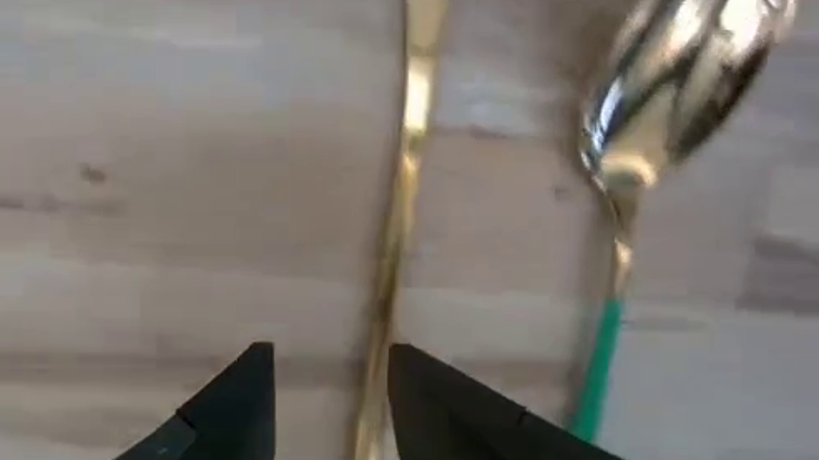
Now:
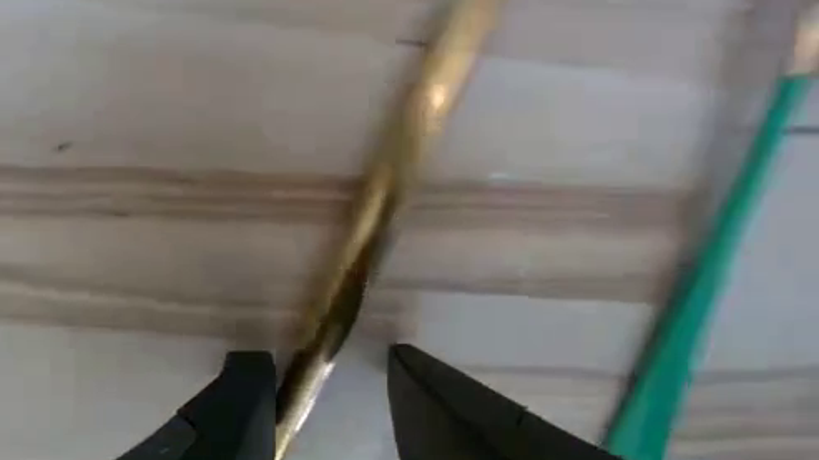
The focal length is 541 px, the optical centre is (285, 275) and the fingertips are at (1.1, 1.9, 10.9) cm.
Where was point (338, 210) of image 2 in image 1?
[350, 382]
